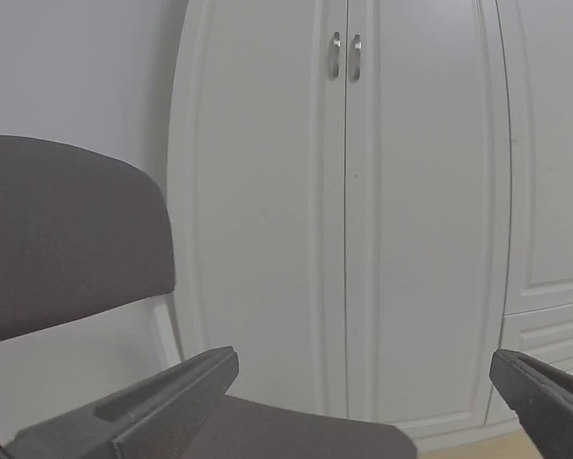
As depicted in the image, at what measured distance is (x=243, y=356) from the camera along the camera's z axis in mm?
647

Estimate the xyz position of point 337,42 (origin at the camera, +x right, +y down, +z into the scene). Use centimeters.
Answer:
(9.3, -40.8, 53.4)

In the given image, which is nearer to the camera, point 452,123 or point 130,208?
point 130,208

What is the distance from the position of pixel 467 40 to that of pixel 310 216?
0.565 meters

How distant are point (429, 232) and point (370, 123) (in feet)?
0.884

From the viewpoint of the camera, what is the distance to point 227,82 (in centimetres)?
58.5

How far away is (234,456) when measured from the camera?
289 millimetres

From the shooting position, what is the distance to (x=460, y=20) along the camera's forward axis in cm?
48.1

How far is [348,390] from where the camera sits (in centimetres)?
62.3

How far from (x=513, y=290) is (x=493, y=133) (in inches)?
15.50

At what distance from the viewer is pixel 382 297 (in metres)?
0.584

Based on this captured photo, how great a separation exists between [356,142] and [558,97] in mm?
572

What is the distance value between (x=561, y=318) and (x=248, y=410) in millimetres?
805

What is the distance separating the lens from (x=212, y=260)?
63.0 centimetres

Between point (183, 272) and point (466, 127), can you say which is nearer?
point (466, 127)

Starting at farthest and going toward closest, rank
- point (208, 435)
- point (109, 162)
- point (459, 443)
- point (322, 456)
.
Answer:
1. point (459, 443)
2. point (109, 162)
3. point (208, 435)
4. point (322, 456)

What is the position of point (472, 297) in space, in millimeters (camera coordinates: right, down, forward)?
(425, 167, 551)

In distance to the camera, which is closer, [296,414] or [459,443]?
[296,414]

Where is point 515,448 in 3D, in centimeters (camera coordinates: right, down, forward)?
(61.7, 67.6, 51.4)

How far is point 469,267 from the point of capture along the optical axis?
546 millimetres

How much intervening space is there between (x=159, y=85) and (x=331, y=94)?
633 mm

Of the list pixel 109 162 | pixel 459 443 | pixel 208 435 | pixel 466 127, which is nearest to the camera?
pixel 208 435

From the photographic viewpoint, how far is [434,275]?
1.840 ft
